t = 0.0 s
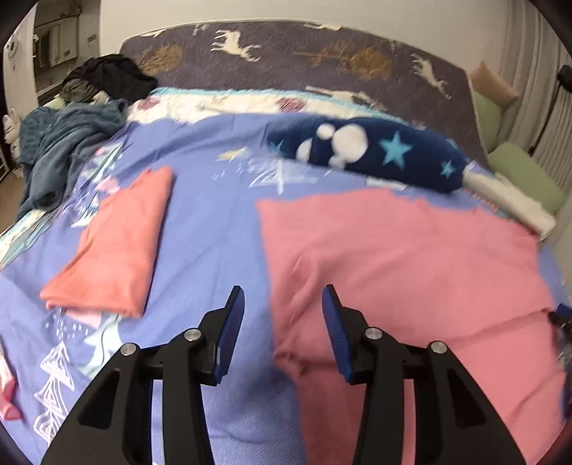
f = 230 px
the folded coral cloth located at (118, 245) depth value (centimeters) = 25.1
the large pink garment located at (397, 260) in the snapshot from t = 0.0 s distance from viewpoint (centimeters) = 18.7
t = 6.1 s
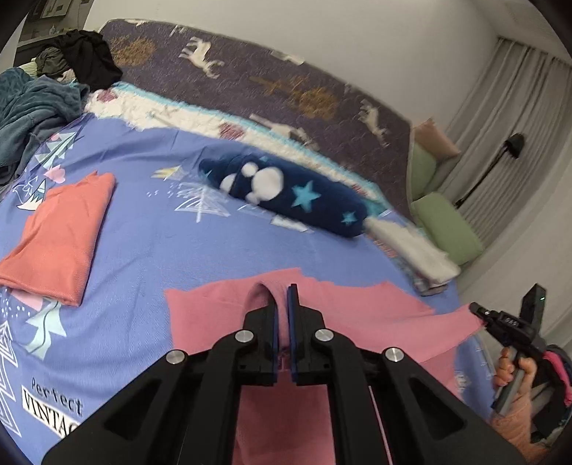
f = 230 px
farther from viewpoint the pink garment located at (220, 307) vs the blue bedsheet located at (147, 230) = blue bedsheet
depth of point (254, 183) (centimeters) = 44.5
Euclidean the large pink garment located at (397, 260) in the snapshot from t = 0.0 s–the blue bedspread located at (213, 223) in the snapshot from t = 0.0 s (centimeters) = 20.1
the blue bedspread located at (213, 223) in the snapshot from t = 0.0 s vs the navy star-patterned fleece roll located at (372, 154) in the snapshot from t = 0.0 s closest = blue bedspread
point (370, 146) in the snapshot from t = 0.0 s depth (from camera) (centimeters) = 34.2
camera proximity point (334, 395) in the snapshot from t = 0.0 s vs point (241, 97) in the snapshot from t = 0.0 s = point (334, 395) in the snapshot from t = 0.0 s
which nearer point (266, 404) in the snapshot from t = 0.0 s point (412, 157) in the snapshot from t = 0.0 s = point (266, 404) in the snapshot from t = 0.0 s
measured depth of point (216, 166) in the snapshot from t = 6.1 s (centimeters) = 44.6
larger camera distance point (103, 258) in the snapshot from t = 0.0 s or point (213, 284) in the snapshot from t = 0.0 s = point (103, 258) in the snapshot from t = 0.0 s
